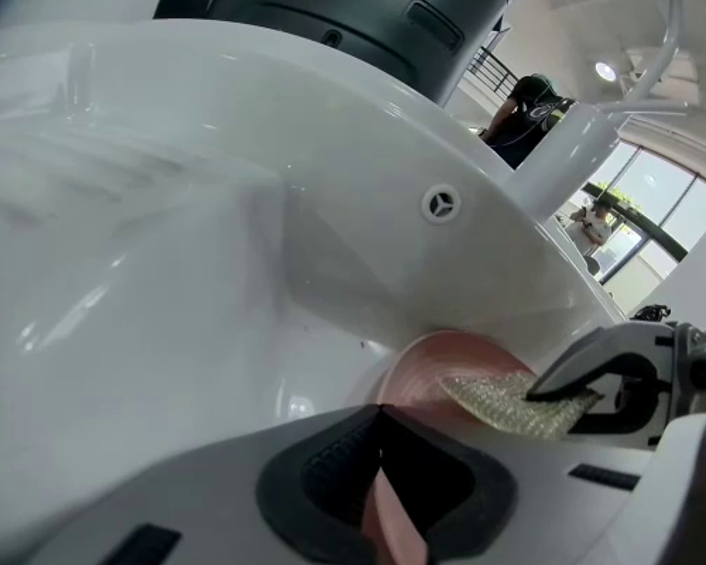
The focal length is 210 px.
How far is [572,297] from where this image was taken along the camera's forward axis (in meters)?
0.170

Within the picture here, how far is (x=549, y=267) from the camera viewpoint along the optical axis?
15.4 centimetres

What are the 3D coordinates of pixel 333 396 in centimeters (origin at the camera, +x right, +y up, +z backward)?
(-1.4, -7.7, -13.3)

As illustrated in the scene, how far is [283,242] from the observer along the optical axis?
0.131 metres

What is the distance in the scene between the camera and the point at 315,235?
0.138 metres

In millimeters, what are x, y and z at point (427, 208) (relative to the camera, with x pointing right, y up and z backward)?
(48, 50, -133)

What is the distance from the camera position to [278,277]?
136 millimetres

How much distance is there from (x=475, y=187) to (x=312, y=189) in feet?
0.346

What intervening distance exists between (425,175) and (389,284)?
0.267ft

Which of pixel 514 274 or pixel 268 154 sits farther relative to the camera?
pixel 514 274

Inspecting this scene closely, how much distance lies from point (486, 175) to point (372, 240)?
0.091 m

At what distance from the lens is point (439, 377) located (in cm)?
17.5

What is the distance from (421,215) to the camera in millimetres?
135

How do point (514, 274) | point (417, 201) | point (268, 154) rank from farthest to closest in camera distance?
1. point (514, 274)
2. point (417, 201)
3. point (268, 154)

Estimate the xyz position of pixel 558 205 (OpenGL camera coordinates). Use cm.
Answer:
(17.4, 7.1, -13.2)

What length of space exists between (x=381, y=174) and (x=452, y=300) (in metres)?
0.117

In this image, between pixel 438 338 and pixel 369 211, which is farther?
pixel 438 338

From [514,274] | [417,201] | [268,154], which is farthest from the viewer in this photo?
[514,274]

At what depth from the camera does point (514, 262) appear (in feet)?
0.501

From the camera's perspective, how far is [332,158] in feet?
0.378

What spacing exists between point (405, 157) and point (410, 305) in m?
0.112

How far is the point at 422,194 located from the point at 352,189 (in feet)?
0.148

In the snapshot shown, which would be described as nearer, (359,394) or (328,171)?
(328,171)
